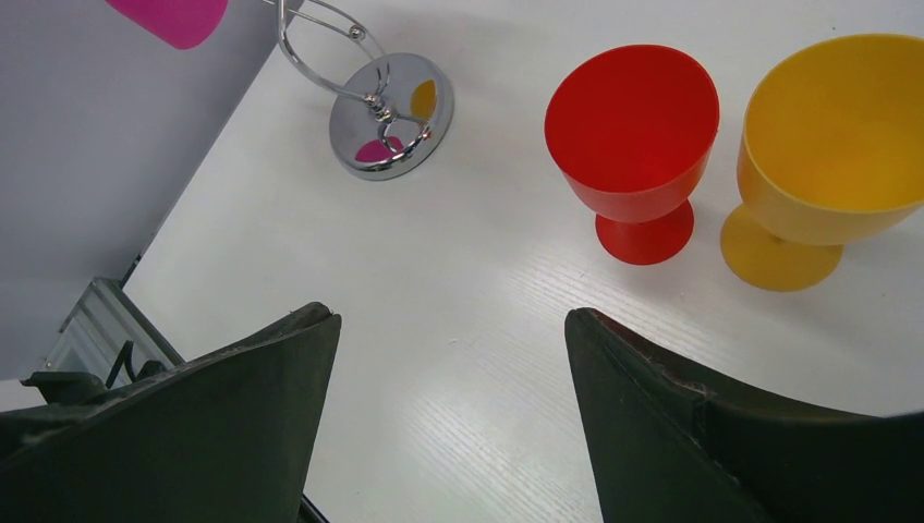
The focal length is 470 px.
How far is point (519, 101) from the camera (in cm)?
46.1
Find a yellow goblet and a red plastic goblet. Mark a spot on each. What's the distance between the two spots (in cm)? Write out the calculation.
Yellow goblet: pixel (833, 141), depth ~ 24.1 cm
Red plastic goblet: pixel (633, 106), depth ~ 26.1 cm
Difference in the image plane ~ 10.0 cm
Depth difference = 26.1 - 24.1 = 2.0 cm
Distance = sqrt(difference in the image plane**2 + depth difference**2) = sqrt(10.0**2 + 2.0**2) = 10.2 cm
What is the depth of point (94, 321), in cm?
62.2
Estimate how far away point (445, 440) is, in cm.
39.6
